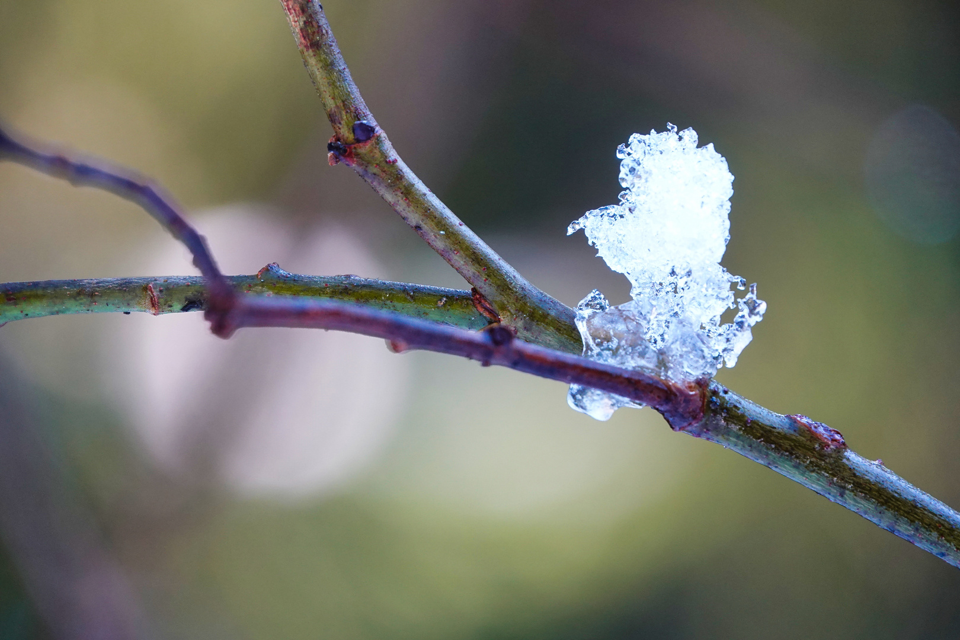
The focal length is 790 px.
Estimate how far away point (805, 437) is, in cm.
6.3
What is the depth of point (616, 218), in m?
0.070
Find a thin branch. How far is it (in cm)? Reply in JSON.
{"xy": [473, 346], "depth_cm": 4.8}
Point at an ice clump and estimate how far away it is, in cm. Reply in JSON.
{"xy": [664, 269], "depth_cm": 6.8}
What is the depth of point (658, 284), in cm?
6.9
